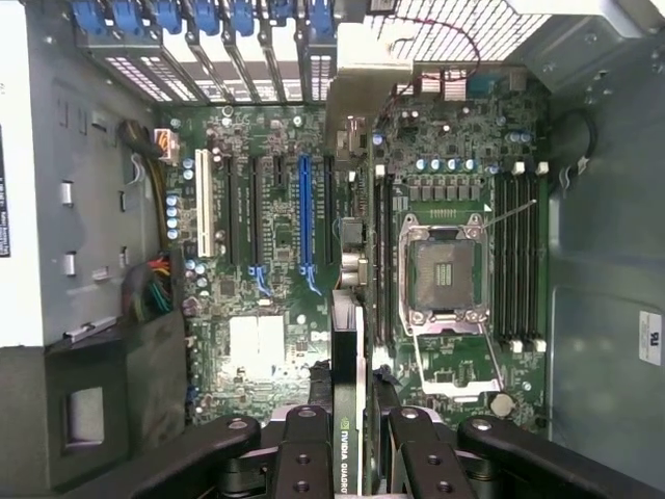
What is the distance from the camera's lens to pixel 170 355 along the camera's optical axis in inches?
11.58

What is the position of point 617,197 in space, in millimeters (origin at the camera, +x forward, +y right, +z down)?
(264, 187, -37)

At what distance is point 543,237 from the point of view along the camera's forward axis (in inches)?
13.72

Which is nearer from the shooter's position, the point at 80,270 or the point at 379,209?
the point at 80,270

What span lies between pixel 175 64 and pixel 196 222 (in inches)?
4.94

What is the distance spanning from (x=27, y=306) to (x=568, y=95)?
36.9cm

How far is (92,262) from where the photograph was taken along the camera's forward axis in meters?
0.244

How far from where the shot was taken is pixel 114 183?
271mm

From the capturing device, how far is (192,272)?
1.100 feet

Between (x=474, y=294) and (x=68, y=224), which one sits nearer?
(x=68, y=224)

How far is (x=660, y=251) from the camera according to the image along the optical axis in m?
0.227

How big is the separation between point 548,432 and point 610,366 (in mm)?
110

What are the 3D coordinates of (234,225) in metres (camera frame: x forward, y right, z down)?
(0.338, -0.080, -0.024)

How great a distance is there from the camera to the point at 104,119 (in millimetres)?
258

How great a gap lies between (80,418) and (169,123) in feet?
0.748

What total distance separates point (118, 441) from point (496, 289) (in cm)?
29.6

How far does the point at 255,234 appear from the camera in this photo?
1.103 ft

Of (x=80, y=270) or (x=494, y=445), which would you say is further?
(x=80, y=270)

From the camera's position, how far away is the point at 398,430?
0.099 metres

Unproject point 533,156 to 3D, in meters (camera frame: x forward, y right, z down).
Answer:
(0.342, 0.170, -0.082)

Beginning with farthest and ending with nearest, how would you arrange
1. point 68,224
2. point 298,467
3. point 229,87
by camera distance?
point 229,87
point 68,224
point 298,467

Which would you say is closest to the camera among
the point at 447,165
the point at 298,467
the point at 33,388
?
the point at 298,467

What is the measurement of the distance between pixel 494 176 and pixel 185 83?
0.829 feet
